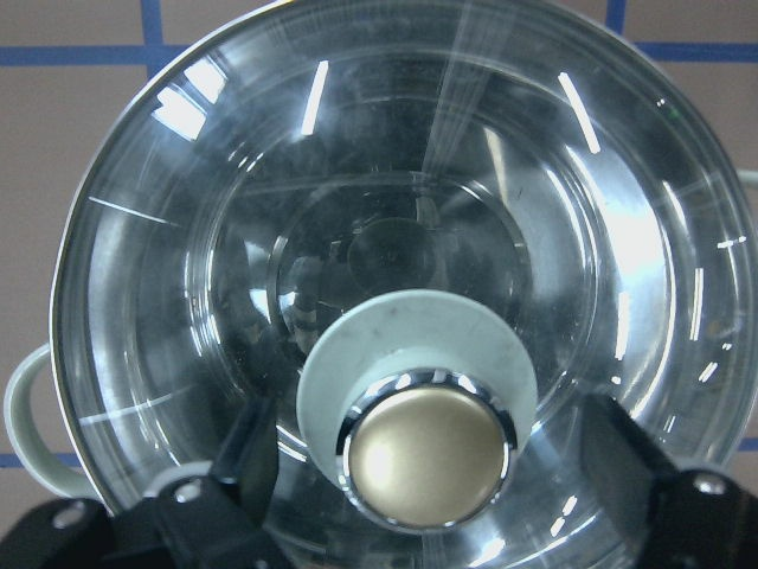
(1) What's the actual width across the brass knob at pixel (434, 455)? Tell me briefly.
Solution: The brass knob at pixel (434, 455): about 3.9cm.
(2) Depth estimate for the brass knob at pixel (434, 455), please. Tell me briefly.
Solution: Roughly 13.6cm from the viewpoint.
